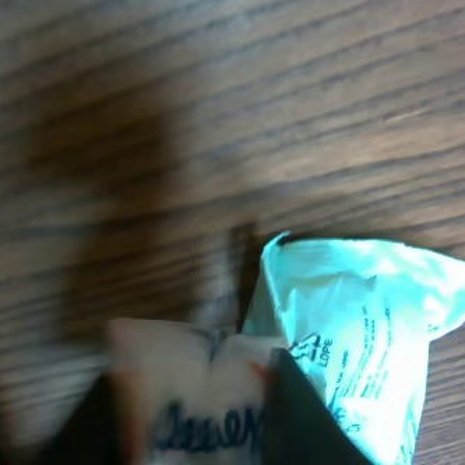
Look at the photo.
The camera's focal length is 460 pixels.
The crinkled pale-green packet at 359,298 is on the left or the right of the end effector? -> Pretty sure it's right.
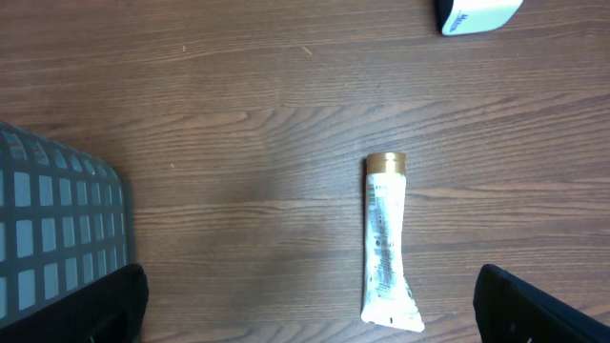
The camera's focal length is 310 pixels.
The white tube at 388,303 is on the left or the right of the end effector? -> Pretty sure it's right.
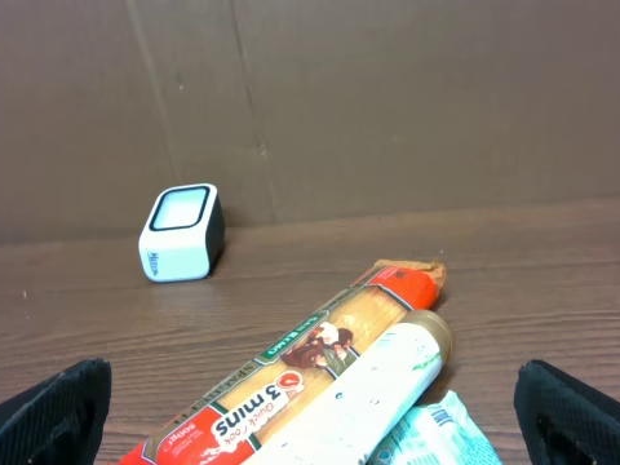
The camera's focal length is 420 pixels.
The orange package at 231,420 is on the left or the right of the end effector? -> Pretty sure it's left.
